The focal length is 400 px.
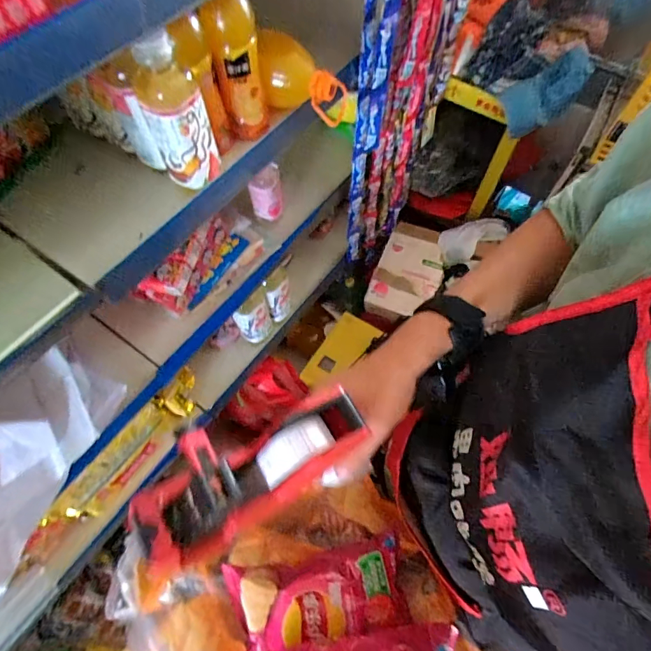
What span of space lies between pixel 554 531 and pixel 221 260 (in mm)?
714

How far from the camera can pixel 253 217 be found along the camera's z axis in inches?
33.73

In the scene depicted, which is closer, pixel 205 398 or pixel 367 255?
pixel 205 398

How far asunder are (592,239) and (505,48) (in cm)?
94.1

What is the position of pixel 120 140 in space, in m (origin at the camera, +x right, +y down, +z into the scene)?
(-0.277, -0.251, 0.547)

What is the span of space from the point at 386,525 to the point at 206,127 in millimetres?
532

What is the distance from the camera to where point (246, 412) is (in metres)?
1.16

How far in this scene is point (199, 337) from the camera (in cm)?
74.7

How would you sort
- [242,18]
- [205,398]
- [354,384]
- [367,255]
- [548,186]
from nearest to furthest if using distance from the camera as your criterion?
[354,384] < [242,18] < [205,398] < [367,255] < [548,186]

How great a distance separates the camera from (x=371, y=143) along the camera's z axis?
0.78 metres

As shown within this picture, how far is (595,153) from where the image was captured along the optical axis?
0.97 metres

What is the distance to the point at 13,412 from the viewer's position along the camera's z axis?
2.058 ft

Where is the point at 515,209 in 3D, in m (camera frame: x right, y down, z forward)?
(0.854, -0.522, 1.813)

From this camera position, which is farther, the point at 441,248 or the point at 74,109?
the point at 441,248

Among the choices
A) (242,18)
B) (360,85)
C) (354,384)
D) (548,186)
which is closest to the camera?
(354,384)

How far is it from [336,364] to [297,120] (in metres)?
0.62

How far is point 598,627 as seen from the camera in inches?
8.66

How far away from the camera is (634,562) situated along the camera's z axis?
18.1 cm

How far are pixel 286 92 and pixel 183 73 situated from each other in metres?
0.18

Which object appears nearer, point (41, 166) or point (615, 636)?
point (615, 636)

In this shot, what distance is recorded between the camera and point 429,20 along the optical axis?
2.227 feet

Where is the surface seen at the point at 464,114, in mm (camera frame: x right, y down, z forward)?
(391, -596, 1140)
